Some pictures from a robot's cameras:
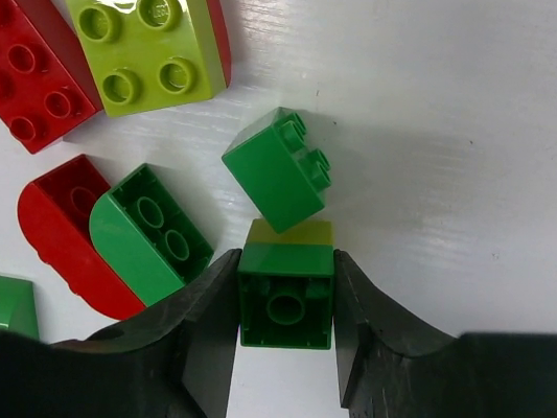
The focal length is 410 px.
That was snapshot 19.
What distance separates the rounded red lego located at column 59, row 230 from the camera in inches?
5.6 in
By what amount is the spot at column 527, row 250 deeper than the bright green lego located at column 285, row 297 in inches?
0.9 in
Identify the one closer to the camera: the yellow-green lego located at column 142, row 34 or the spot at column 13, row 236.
the yellow-green lego located at column 142, row 34
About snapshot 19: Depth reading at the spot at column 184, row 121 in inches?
6.1 in
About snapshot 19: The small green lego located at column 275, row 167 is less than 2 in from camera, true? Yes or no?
no
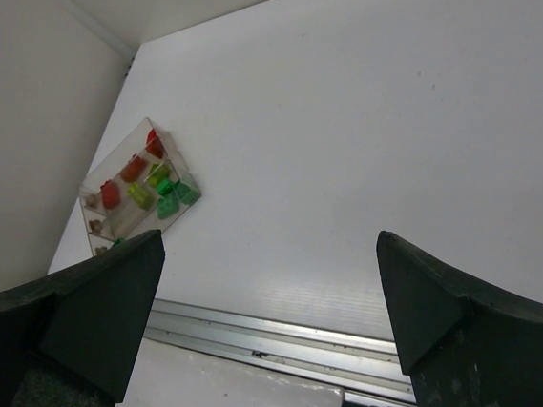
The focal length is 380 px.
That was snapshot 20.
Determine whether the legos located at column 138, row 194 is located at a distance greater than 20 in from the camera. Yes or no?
yes
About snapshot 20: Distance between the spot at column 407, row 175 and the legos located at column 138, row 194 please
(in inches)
22.0 in
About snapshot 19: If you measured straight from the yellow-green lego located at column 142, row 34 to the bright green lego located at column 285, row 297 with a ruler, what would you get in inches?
3.5 in
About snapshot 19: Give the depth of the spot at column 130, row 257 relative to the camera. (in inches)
5.7 in
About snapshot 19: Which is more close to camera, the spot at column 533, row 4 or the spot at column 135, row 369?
the spot at column 135, row 369
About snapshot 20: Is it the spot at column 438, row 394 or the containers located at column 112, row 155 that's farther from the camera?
the containers located at column 112, row 155
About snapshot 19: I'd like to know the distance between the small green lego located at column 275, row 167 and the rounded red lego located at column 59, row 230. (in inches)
3.1 in
